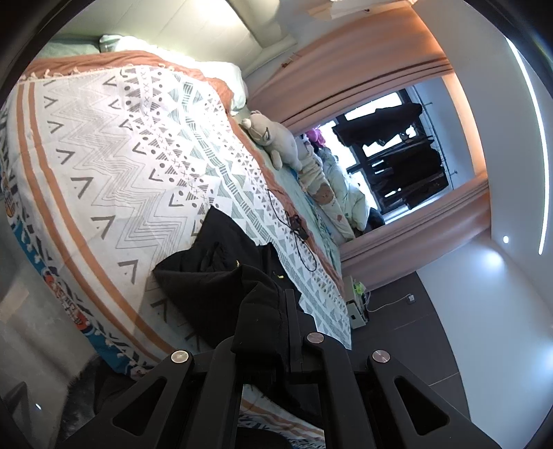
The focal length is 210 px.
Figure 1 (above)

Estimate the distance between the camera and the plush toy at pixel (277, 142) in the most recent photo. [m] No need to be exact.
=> 1.29 meters.
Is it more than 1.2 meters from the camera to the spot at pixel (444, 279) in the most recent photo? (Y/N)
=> Y.
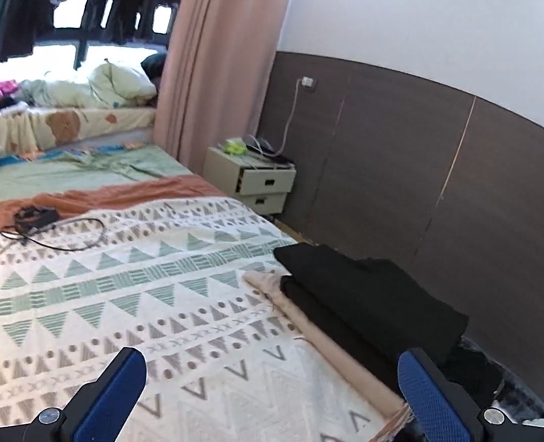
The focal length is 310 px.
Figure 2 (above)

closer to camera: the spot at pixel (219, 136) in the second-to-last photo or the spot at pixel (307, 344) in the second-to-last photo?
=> The spot at pixel (307, 344) in the second-to-last photo.
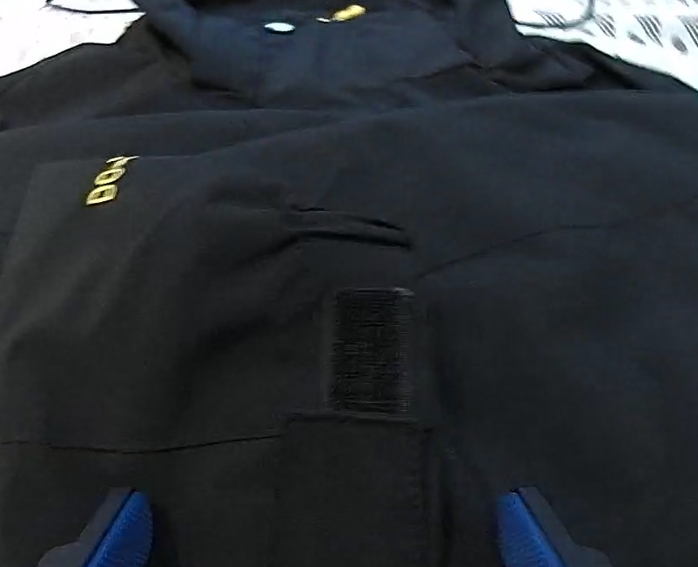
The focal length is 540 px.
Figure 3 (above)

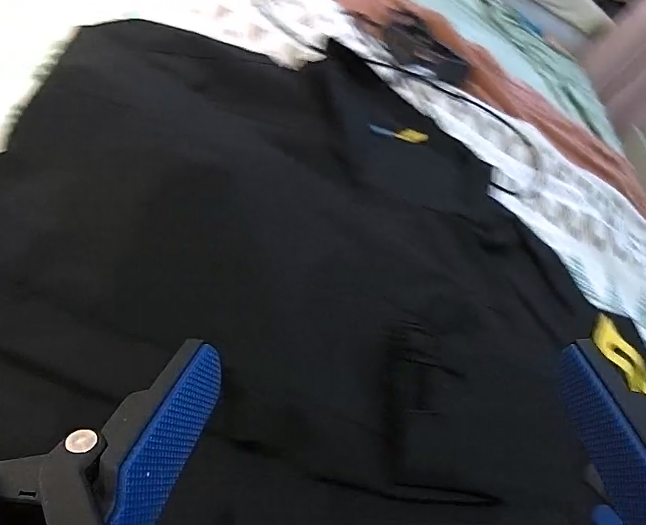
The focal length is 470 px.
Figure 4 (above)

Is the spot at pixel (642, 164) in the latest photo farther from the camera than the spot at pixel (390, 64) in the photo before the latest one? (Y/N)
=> Y.
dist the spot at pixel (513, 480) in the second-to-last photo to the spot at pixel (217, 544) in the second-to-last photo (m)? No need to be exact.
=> 0.07 meters.
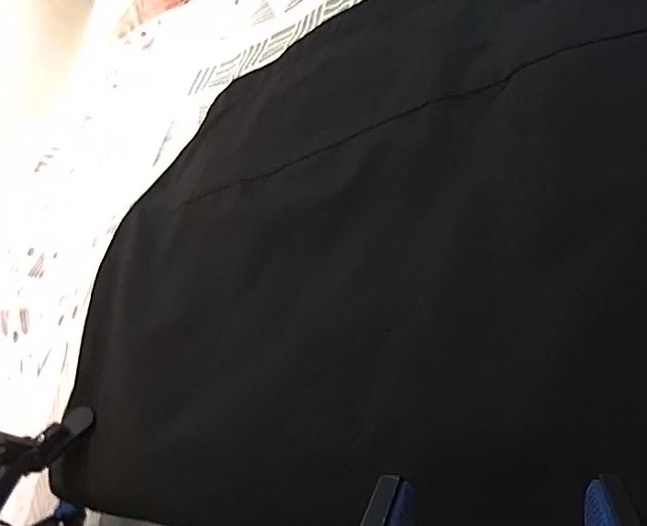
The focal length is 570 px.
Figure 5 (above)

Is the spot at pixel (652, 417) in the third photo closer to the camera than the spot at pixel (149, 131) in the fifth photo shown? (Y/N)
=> Y.
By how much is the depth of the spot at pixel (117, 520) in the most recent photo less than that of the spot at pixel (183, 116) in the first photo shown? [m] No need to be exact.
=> 0.26 meters.
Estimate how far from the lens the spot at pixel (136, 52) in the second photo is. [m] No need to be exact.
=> 2.06 meters.
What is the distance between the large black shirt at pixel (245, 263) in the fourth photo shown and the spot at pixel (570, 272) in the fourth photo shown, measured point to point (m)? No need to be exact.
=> 0.39 meters.
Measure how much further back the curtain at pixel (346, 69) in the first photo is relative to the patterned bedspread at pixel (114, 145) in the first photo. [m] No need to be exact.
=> 0.92 meters.
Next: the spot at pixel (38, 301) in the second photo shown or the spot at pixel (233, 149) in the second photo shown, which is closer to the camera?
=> The spot at pixel (38, 301) in the second photo shown.
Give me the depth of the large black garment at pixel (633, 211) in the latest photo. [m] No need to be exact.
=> 0.19 meters.
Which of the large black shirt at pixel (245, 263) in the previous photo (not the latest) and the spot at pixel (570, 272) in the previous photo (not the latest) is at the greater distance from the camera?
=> The spot at pixel (570, 272) in the previous photo (not the latest).
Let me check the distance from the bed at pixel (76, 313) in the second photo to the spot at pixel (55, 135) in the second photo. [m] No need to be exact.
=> 1.29 meters.
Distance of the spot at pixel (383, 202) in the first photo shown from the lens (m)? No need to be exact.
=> 2.06 meters.
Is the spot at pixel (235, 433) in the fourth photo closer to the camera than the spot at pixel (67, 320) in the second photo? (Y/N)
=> Y.
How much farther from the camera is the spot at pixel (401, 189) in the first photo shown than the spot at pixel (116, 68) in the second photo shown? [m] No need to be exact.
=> 0.47 meters.
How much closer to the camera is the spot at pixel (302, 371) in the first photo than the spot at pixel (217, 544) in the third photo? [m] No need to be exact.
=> 0.03 meters.
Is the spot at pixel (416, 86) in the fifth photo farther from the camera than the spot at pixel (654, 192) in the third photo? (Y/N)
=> Y.
